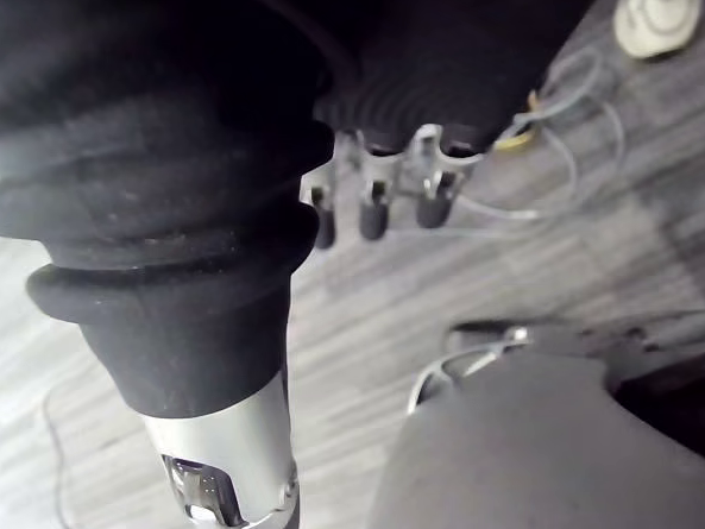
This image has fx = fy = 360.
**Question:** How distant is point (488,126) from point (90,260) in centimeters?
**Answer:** 8.9 cm

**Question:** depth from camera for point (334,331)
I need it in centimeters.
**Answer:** 60.1 cm

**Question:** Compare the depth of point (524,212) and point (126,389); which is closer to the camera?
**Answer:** point (126,389)

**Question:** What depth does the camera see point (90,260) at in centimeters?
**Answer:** 5.1 cm

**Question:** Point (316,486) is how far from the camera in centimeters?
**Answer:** 58.5 cm

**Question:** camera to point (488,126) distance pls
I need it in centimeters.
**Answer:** 9.2 cm

